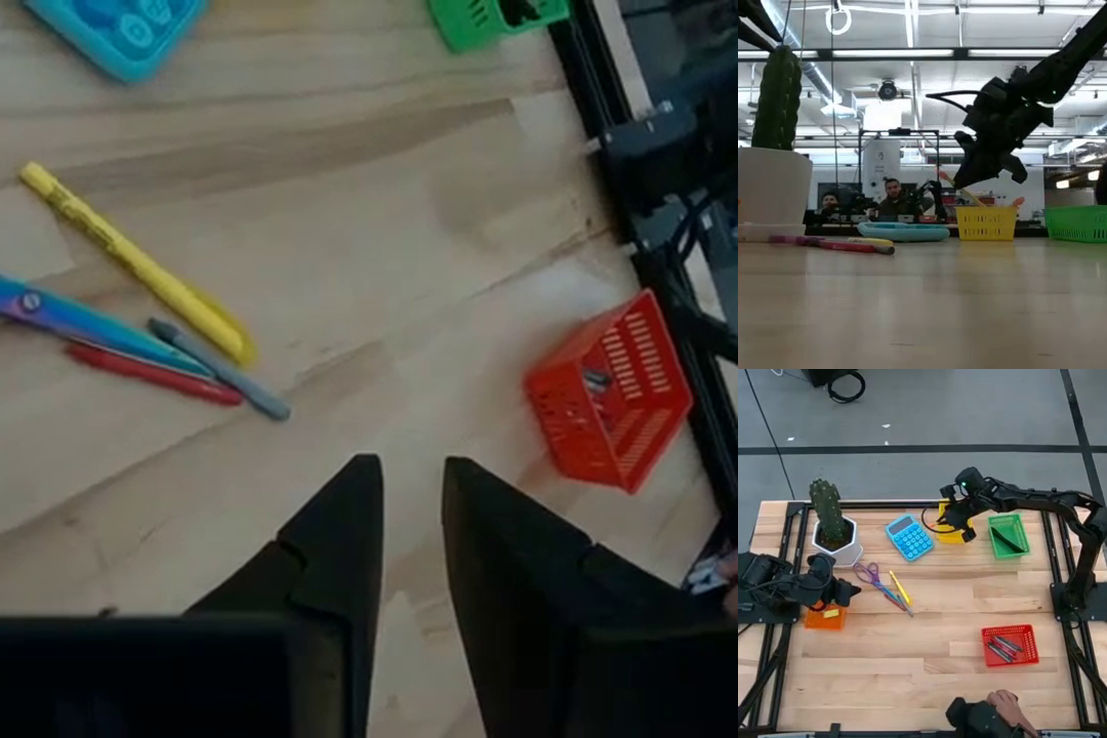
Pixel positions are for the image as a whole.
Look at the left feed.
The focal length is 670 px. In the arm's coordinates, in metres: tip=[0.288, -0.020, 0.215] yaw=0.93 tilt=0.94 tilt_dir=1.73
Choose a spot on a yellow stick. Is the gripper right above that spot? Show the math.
Yellow stick: at (134, 261)
Going straight down, the gripper lands at: (0, 529)
Offset right in the image: about 0.039 m
Offset up in the image: about 0.125 m
Image right, in the arm's axes = (cos(yaw), sin(yaw)) = (cos(0.93), sin(0.93)) = (0.598, 0.802)
Image up, in the arm's axes = (-sin(yaw), cos(yaw)) = (-0.802, 0.598)
Move = offset right * image right + offset up * image up = 0.039 * (0.598, 0.802) + 0.125 * (-0.802, 0.598) = (-0.077, 0.106) m
Target = tip + move = (0.288, -0.020) + (-0.077, 0.106) = (0.211, 0.086) m
Distance to move = sqrt((-0.077)^2 + 0.106^2) = 0.131 m
Lined up (within 0.02 m)? 0.131 >= 0.02, so no
